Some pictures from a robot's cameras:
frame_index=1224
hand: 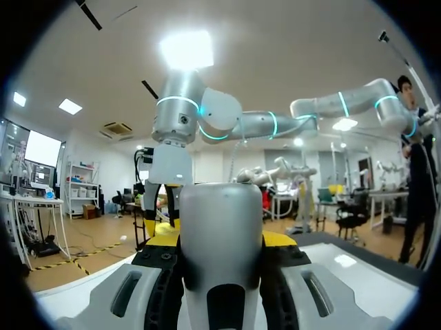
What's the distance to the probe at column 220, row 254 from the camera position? ~0.07 meters.
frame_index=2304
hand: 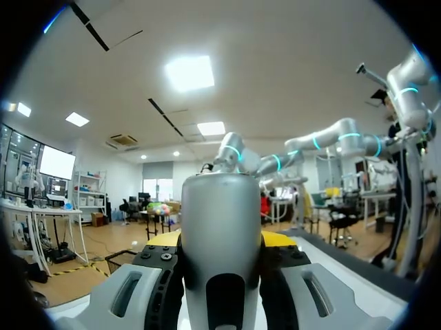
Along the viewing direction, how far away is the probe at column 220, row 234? ~0.07 meters.
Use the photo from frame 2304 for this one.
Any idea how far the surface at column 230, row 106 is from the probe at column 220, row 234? ~2.83 meters.
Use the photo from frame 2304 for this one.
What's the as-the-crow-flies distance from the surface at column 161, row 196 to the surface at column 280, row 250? ~5.59 meters.
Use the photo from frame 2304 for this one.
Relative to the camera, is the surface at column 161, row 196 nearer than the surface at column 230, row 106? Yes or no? No.
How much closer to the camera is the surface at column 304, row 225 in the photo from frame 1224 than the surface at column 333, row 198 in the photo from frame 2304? 1.82 meters.
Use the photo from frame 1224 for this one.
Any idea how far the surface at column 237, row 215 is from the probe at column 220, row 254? ~0.02 meters.
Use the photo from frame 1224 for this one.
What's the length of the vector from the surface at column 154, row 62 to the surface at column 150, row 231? ~2.15 meters.
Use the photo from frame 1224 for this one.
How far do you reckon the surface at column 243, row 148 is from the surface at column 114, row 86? ~4.12 meters.
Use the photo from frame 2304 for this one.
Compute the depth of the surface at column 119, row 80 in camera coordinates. ~1.46 meters.
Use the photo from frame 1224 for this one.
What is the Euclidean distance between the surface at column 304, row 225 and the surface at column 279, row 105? ~2.31 meters.
